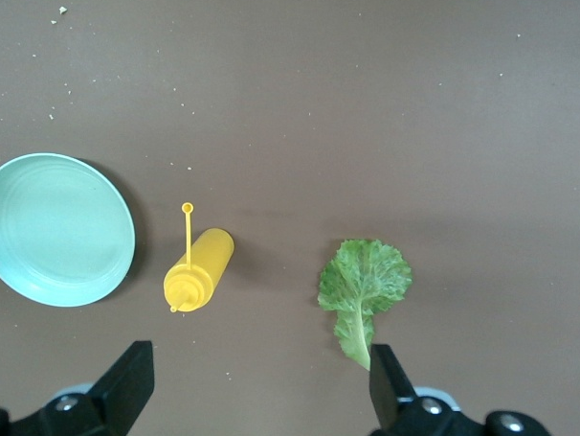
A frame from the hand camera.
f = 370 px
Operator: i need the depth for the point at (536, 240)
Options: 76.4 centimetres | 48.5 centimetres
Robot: 48.5 centimetres
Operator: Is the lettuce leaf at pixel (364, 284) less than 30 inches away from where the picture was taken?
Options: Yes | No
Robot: Yes
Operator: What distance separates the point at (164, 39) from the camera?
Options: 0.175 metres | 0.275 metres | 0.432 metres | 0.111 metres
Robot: 0.432 metres
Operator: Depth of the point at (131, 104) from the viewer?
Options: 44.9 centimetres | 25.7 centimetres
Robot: 44.9 centimetres
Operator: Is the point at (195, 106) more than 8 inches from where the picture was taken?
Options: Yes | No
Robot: Yes
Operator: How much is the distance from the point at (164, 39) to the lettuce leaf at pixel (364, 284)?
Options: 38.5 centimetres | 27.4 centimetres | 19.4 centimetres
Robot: 38.5 centimetres
